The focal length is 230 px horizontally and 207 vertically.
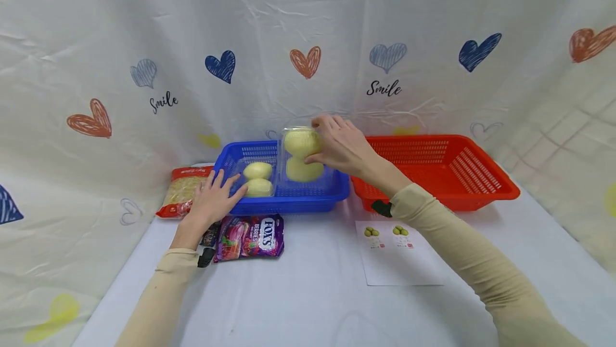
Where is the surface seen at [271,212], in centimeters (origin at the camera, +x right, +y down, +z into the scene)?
(-7.6, 11.2, 58.9)

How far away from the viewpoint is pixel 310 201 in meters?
0.58

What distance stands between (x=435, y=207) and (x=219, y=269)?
1.466 ft

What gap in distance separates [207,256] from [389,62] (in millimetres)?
638

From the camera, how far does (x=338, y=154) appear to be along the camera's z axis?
39.4 cm

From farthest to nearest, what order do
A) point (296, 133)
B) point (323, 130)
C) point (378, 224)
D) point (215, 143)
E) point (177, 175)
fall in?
point (215, 143) → point (177, 175) → point (378, 224) → point (296, 133) → point (323, 130)

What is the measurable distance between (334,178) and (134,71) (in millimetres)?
536

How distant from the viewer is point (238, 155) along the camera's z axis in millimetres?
701

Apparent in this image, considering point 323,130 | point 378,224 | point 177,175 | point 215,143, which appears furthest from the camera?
point 215,143

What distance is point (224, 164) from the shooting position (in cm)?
64.1

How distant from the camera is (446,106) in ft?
2.03

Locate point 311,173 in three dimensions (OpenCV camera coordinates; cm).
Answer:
(2.4, -0.1, 51.5)

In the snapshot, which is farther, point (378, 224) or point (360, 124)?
point (360, 124)

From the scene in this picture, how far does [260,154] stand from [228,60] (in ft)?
0.97

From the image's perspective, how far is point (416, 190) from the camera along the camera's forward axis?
0.35 meters

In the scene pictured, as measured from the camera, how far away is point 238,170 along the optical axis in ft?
2.23

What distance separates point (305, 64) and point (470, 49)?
379mm

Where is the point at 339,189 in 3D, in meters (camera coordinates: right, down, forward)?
(0.094, 0.043, 0.548)

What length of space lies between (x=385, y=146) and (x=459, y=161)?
0.20 metres

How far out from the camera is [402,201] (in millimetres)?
339

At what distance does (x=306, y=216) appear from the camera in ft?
1.91

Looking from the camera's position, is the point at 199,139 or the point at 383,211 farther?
the point at 199,139

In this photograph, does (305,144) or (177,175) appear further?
(177,175)
